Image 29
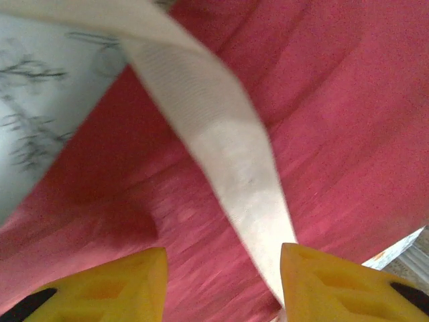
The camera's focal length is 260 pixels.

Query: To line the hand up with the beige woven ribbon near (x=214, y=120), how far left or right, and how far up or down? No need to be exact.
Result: 0 cm left, 5 cm up
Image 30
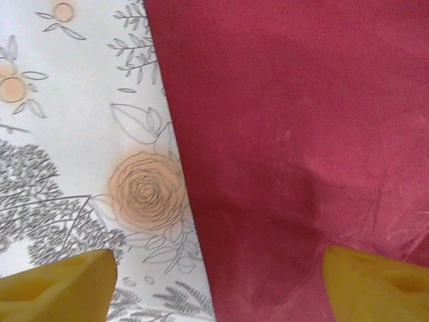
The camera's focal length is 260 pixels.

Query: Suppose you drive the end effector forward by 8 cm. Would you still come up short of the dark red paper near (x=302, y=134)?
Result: No
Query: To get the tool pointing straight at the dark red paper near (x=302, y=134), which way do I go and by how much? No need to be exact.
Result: 4 cm right, 3 cm up
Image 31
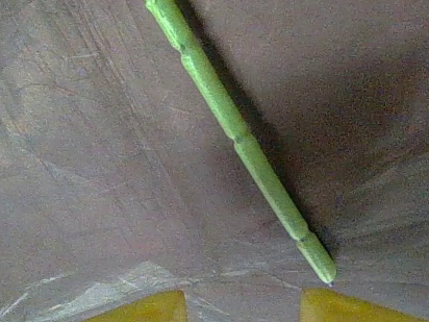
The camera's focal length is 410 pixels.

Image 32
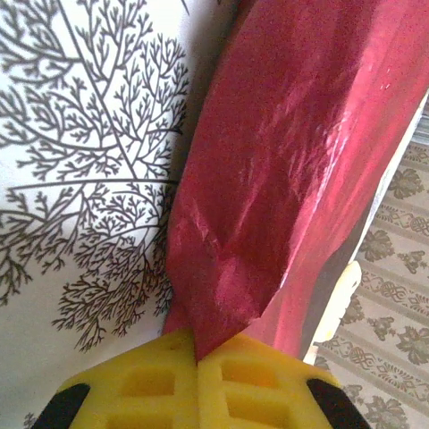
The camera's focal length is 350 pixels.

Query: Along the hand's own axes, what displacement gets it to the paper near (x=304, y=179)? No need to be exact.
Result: 2 cm right, 5 cm up, 1 cm back
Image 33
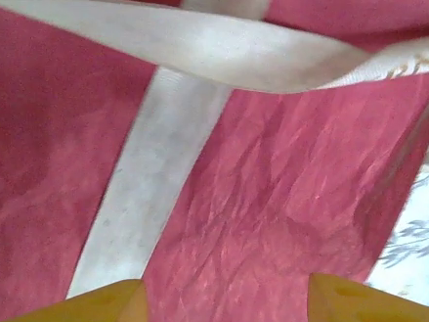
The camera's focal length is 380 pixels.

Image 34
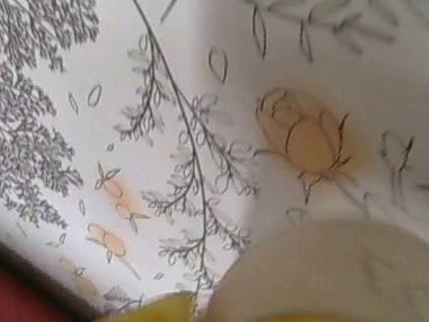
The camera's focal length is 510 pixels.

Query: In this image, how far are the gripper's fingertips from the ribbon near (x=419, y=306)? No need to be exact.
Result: 3 cm
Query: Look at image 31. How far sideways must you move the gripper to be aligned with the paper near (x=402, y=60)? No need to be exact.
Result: 3 cm right
